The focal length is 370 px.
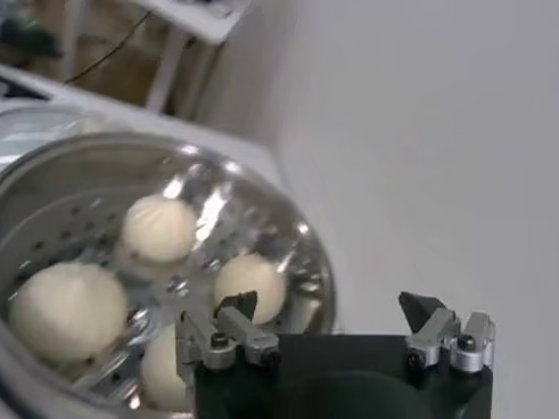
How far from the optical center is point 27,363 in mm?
262

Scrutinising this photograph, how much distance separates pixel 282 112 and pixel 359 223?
0.523 meters

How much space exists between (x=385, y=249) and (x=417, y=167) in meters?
0.144

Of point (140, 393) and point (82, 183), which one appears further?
point (82, 183)

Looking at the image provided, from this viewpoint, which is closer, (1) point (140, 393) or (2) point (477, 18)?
(1) point (140, 393)

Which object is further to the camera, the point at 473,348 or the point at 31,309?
the point at 31,309

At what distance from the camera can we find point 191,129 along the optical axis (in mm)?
801

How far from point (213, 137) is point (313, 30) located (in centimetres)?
43.4

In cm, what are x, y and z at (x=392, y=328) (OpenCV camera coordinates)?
(17.8, 18.7, 57.2)

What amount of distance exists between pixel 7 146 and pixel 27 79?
176 millimetres

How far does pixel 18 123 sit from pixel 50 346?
44.5cm

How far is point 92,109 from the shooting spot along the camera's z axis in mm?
699

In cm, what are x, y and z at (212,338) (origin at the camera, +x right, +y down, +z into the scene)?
(-2.6, 5.0, 14.8)

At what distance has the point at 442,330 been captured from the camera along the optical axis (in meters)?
0.160

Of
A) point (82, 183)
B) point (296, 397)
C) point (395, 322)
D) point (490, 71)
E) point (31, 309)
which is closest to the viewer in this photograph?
point (296, 397)

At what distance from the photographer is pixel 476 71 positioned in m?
0.496

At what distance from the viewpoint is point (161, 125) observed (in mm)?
754

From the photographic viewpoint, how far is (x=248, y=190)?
18.77 inches

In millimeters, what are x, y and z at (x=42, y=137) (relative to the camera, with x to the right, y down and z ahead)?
(-366, -112, 612)

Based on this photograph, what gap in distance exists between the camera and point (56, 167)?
1.209 feet

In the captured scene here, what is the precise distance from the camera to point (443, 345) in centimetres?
15.5

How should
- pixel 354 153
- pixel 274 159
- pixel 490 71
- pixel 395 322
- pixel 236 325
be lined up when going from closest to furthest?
pixel 236 325 → pixel 490 71 → pixel 395 322 → pixel 354 153 → pixel 274 159

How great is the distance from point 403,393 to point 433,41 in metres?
0.603
